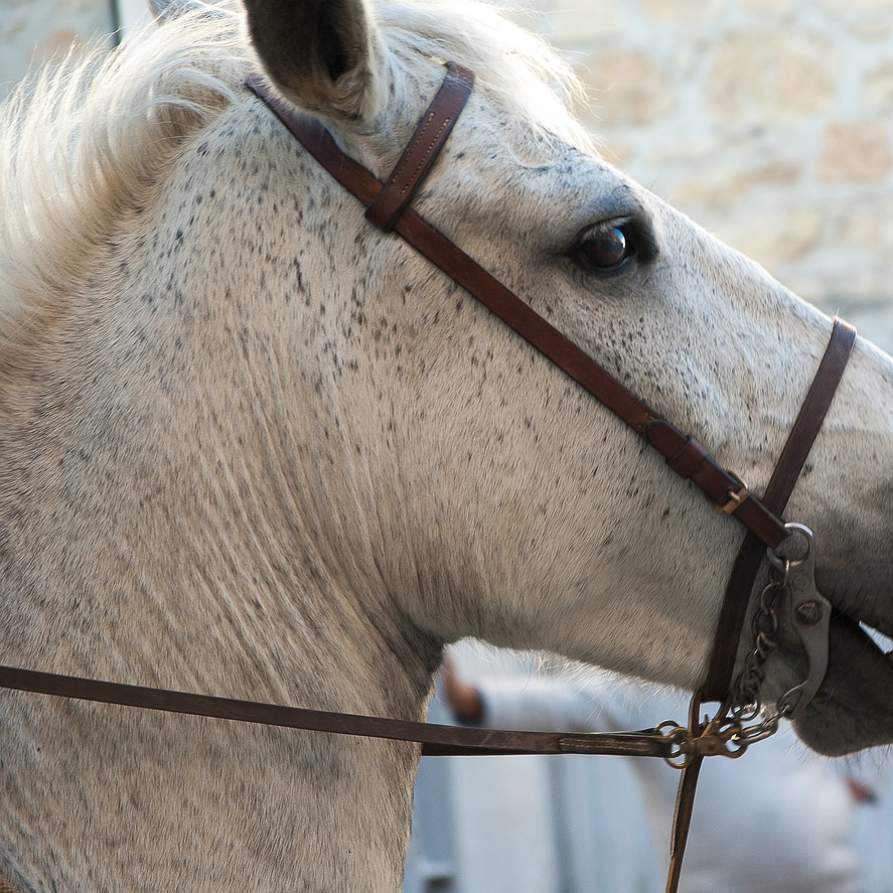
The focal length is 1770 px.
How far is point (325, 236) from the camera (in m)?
1.399
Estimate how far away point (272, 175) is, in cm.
141.3
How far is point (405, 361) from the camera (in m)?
1.393
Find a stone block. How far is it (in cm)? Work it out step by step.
Pixel: (771, 77)
Endpoints: (703, 89), (838, 63)
Size in the image = sqrt((838 - 703)^2 + (89 - 63)^2) = 137 px
Physical size ≈ 25.3 cm
Depth = focal length * physical size / size in the image = 1770 * 25.3 / 137 = 326.9 cm
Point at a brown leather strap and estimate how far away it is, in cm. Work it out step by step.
Pixel: (529, 323)
Endpoints: (247, 80), (780, 540)
Size in the image = sqrt((780 - 247)^2 + (540 - 80)^2) = 704 px
Physical size ≈ 56.1 cm
Depth = focal length * physical size / size in the image = 1770 * 56.1 / 704 = 141.0 cm
